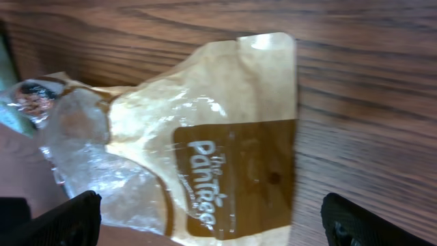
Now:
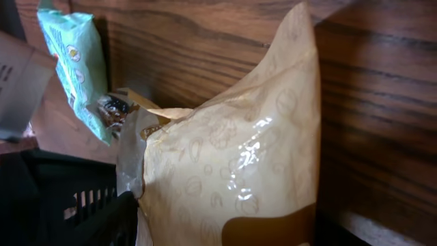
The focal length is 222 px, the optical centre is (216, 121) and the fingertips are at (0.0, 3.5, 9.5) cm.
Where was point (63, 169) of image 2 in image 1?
out of view
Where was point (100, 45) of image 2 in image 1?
[3, 45]
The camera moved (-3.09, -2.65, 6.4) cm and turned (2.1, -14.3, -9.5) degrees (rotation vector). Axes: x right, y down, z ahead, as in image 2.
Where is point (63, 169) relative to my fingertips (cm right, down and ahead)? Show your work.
Same point in image 1: out of view, so can't triangulate
Depth ≈ 12.3 cm
Right of the camera = (x - centre x) * depth / focal length = (63 - 216) * 12.3 / 222 = -8.5 cm
Down from the camera = (y - centre y) * depth / focal length = (169 - 121) * 12.3 / 222 = 2.7 cm
Offset = (right, down, depth) - fingertips = (-8.5, 2.7, 12.3) - (0.0, 3.5, 9.5) = (-8.5, -0.8, 2.8) cm
Between the fingers? no
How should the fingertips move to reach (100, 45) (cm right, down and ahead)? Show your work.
Same point in image 1: (3, 45)
Lens distortion: small
Without the rotation = (3, 45) rotated by (-2.1, 14.3, 9.5) degrees = (103, 42)
Shift in x = 103 - 100 = 3 px, too small to triangulate
Depth ≈ 18.0 cm
Right of the camera ≈ -9.5 cm
Down from the camera ≈ -6.3 cm
Offset = (right, down, depth) - fingertips = (-9.5, -6.3, 18.0) - (0.0, 3.5, 9.5) = (-9.5, -9.8, 8.5) cm
Between the fingers? no
